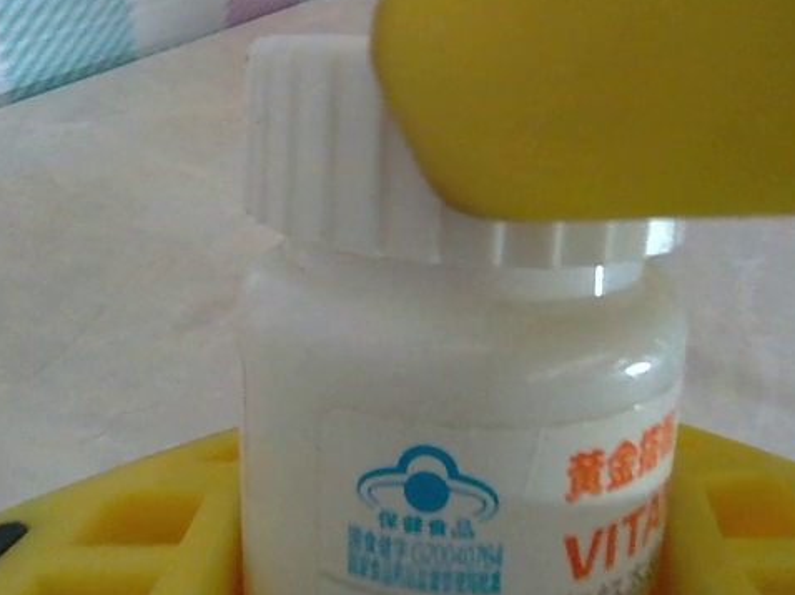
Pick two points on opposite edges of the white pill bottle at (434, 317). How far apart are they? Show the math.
Physical size ≈ 4.1 cm
Edge pixels: (240, 317), (684, 317)
Apparent size = 684 - 240 = 444 px
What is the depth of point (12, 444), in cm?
24.7
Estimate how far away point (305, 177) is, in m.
0.054
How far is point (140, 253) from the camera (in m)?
0.328
